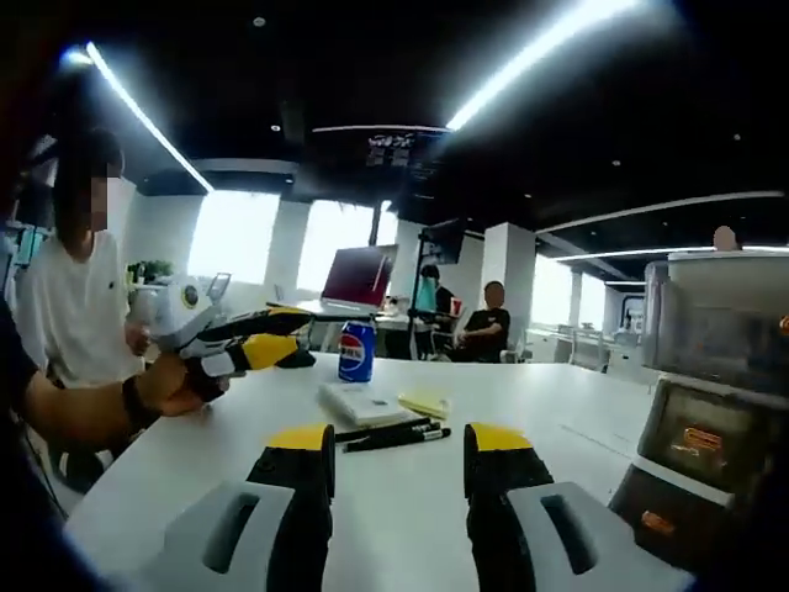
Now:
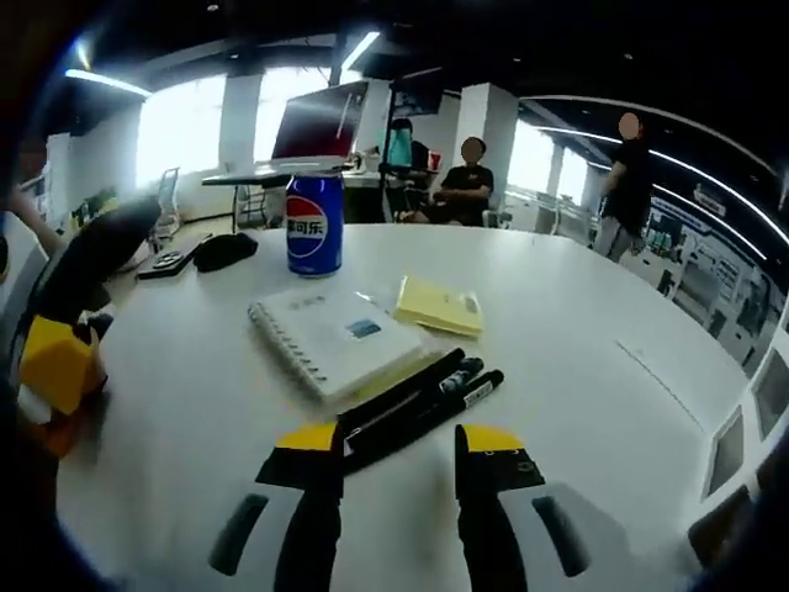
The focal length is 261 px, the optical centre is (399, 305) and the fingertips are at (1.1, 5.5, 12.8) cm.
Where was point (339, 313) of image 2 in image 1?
[369, 396]
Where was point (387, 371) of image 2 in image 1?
[388, 418]
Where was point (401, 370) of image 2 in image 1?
[395, 420]
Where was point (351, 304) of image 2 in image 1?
[375, 393]
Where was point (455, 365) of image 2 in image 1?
[423, 423]
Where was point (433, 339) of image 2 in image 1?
[416, 413]
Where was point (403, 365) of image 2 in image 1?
[397, 418]
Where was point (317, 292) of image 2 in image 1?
[358, 387]
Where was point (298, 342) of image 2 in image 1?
[347, 402]
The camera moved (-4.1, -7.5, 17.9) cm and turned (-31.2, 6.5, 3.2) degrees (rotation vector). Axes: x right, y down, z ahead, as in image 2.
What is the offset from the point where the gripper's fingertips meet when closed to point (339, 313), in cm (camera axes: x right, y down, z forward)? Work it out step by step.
Match in image 1: (369, 396)
Lens distortion: too large to triangulate
Depth by eye ≈ 19.1 cm
Right of the camera = (x − centre x) × depth / focal length = (339 − 399) × 19.1 / 261 = -4.4 cm
Down from the camera = (y − centre y) × depth / focal length = (313 − 305) × 19.1 / 261 = 0.6 cm
Offset = (right, down, depth) − fingertips = (-4.4, 0.6, 19.1) − (1.1, 5.5, 12.8) = (-5.5, -4.9, 6.3) cm
Between the fingers? no
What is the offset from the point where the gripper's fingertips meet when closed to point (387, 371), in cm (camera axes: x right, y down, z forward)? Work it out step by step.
Match in image 1: (388, 418)
Lens distortion: too large to triangulate
Depth by eye ≈ 15.5 cm
Right of the camera = (x − centre x) × depth / focal length = (387 − 399) × 15.5 / 261 = -0.7 cm
Down from the camera = (y − centre y) × depth / focal length = (371 − 305) × 15.5 / 261 = 3.9 cm
Offset = (right, down, depth) − fingertips = (-0.7, 3.9, 15.5) − (1.1, 5.5, 12.8) = (-1.8, -1.6, 2.7) cm
Between the fingers? no
